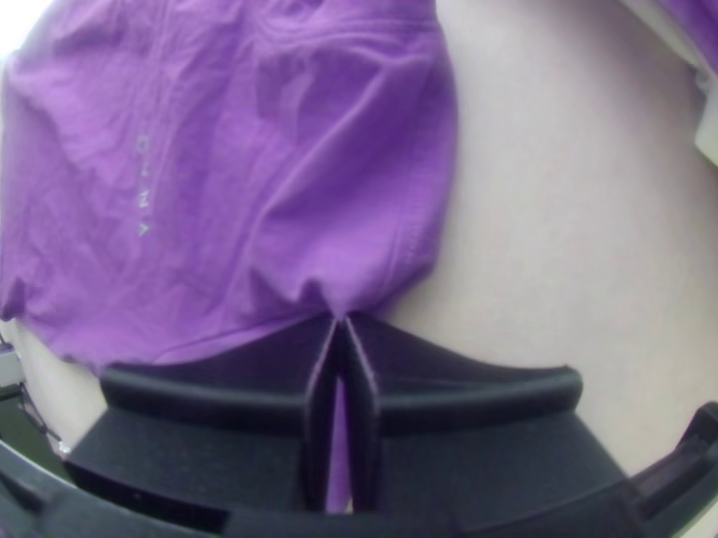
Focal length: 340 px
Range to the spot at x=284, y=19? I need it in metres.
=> Around 0.112 m.
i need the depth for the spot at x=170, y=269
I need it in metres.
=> That's 0.155 m.
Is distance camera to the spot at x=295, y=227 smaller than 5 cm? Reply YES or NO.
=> NO
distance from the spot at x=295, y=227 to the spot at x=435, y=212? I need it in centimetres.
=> Just about 5.0 cm.
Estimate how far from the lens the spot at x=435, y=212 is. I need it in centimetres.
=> Its depth is about 11.3 cm.
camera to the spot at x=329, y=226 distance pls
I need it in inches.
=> About 4.7 in from the camera.
